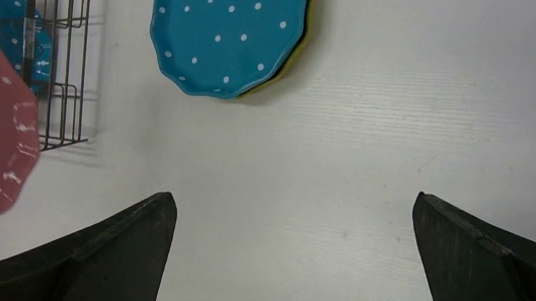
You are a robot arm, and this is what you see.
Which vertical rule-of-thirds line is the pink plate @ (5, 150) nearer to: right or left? Left
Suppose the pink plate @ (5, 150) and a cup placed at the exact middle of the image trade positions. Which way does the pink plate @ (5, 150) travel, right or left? Right
